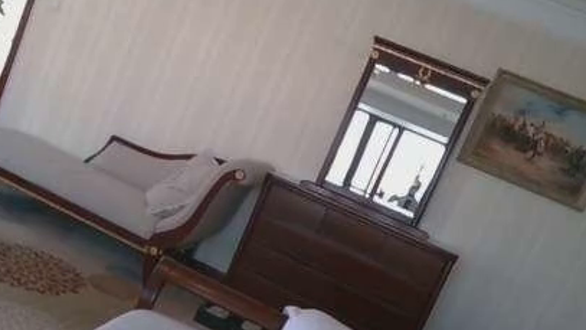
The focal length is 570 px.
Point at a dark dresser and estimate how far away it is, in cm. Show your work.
Position in the image: (316, 250)
Edge pixels: (247, 226), (432, 303)
Apparent span = √((432 − 247)² + (303 − 226)²) = 200 px
Real span ≈ 113.2 cm
Depth = focal length × real span ÷ apparent span = 570 × 113.2 ÷ 200 = 322.6 cm
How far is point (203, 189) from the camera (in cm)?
309.0
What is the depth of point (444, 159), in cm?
352.3
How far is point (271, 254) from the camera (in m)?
3.309
